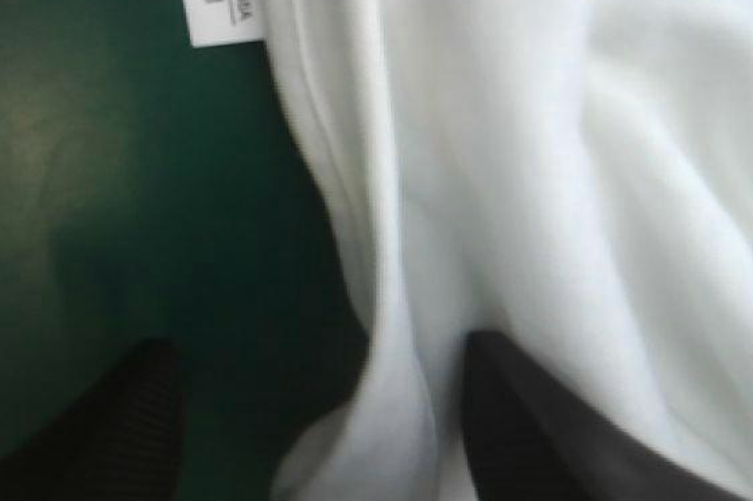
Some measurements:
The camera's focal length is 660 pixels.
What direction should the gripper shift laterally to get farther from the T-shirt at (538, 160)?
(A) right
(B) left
B
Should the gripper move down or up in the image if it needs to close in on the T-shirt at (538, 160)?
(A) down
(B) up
B
